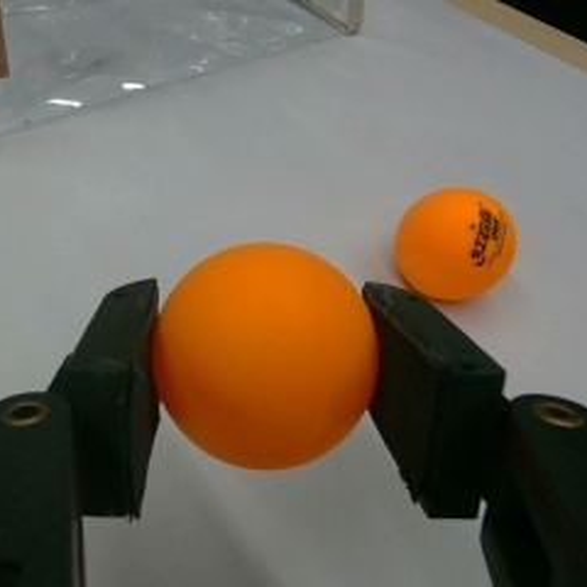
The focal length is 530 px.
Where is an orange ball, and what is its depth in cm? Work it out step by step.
Position in the image: (456, 228)
Edges: (454, 189), (454, 299)
Apparent span = 299 - 189 = 110 px
Real span ≈ 3.7 cm
Depth = focal length · real span / apparent span = 530 · 3.7 / 110 = 17.8 cm
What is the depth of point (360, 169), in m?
0.242
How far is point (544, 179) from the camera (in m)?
0.250
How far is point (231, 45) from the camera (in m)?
0.307
